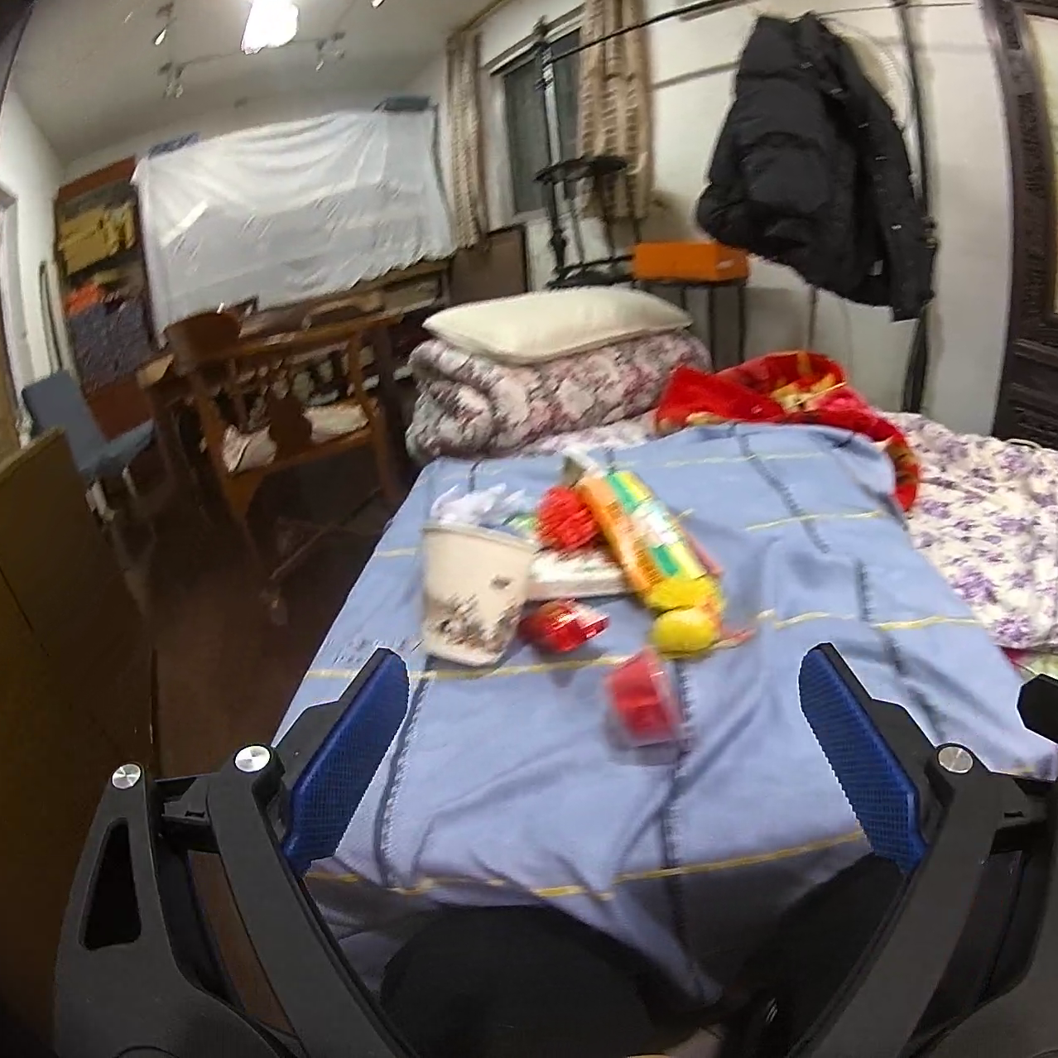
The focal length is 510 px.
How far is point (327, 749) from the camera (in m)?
0.071
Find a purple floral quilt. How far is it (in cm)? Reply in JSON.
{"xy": [1038, 536], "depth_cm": 57.3}
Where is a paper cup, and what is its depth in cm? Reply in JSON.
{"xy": [477, 574], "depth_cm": 30.6}
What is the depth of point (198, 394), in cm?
84.9
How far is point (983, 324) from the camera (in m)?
1.122
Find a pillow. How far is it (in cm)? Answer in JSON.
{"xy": [531, 327], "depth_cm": 117.7}
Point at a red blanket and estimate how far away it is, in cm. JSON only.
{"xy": [790, 387], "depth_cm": 108.3}
